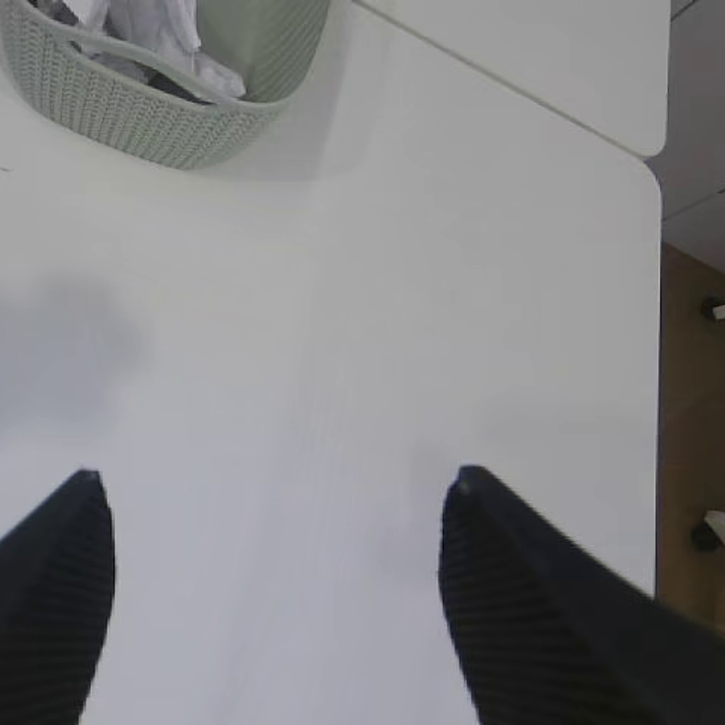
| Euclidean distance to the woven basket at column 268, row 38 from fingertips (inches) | 15.5 |
